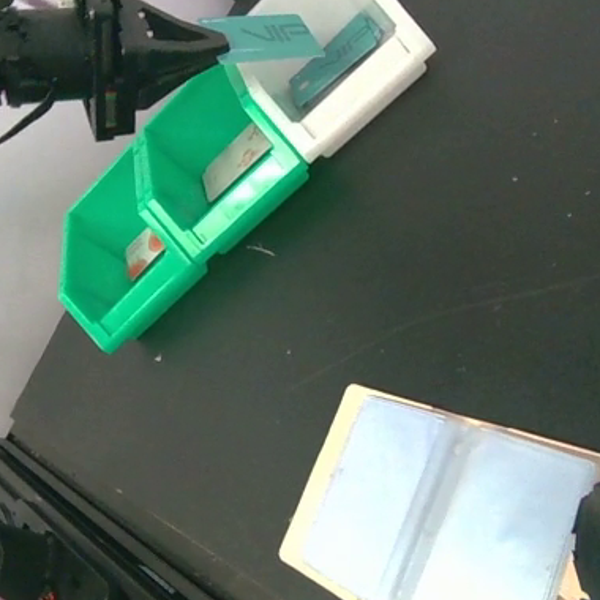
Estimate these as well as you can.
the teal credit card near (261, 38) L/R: left
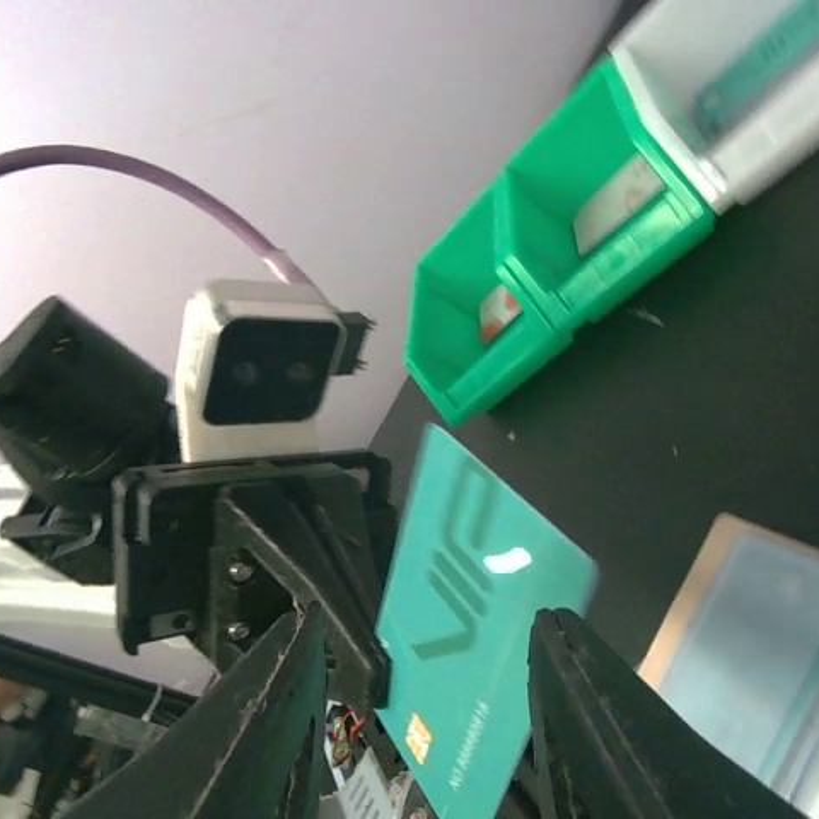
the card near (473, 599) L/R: right
